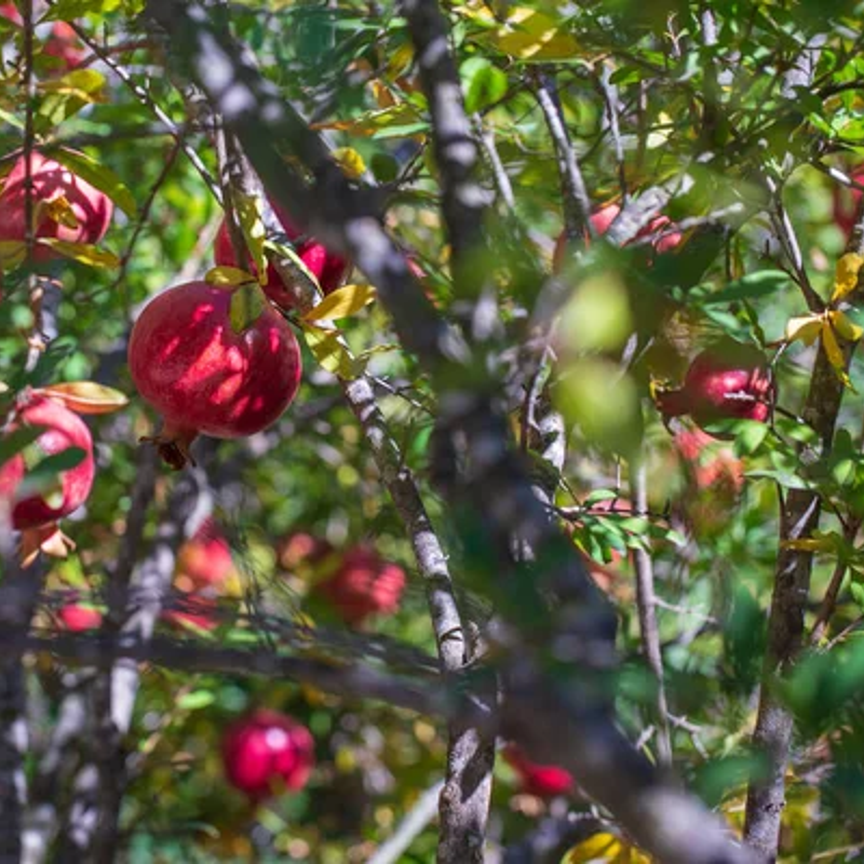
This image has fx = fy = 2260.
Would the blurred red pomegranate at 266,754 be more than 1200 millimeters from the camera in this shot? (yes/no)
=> yes
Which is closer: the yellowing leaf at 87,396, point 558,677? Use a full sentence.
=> When the yellowing leaf at 87,396 and point 558,677 are compared by distance to the camera, the closer is point 558,677.
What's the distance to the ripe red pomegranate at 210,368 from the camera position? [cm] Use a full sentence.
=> From where the picture was taken, the ripe red pomegranate at 210,368 is about 109.8 centimeters away.
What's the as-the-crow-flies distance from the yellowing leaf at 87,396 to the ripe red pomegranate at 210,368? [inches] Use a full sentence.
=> As the crow flies, the yellowing leaf at 87,396 to the ripe red pomegranate at 210,368 is 3.6 inches.
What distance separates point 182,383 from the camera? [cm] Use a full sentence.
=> The distance from the camera to point 182,383 is 110.6 centimeters.
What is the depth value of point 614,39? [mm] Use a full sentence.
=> Along the camera's viewing axis, point 614,39 is 1060 millimeters out.
